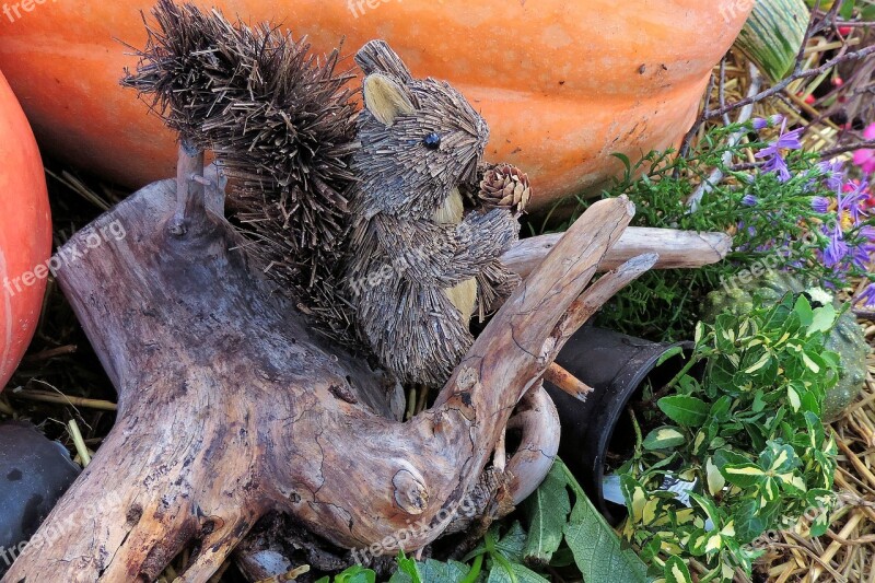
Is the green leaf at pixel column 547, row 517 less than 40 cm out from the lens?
no
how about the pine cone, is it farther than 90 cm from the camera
no
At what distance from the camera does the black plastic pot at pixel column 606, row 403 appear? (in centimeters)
76.0 cm or so.
